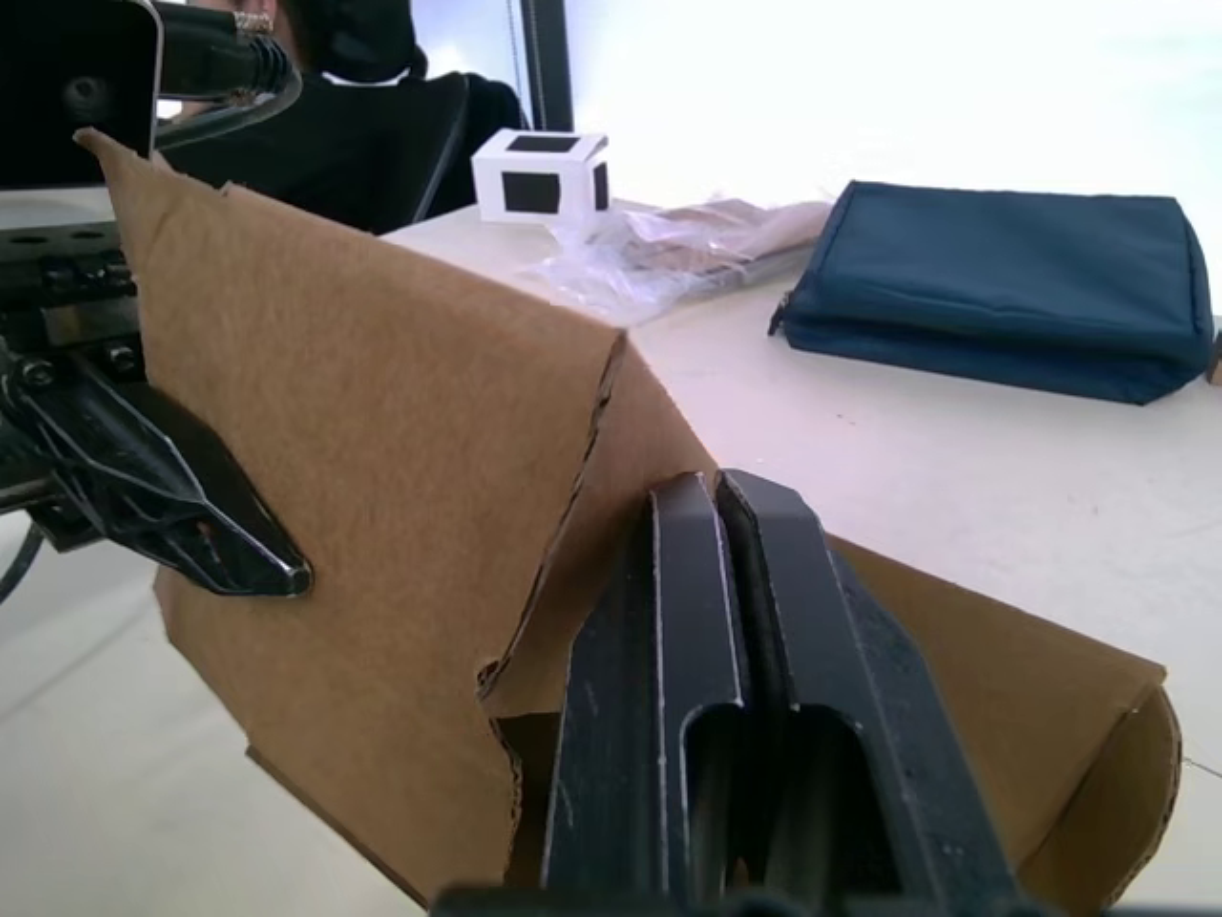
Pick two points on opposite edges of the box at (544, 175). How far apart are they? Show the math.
True span ≈ 13.1 cm
Edges: (476, 175), (606, 175)
Apparent span = 606 − 476 = 130 px
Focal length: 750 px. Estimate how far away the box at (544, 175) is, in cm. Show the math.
Depth = focal length × true span / apparent span = 750 × 13.1 / 130 = 75.6 cm
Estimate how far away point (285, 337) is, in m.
0.102
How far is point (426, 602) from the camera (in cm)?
9.7
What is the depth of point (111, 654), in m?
0.296
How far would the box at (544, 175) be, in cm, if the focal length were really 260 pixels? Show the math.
Depth = focal length × true span / apparent span = 260 × 13.1 / 130 = 26.2 cm
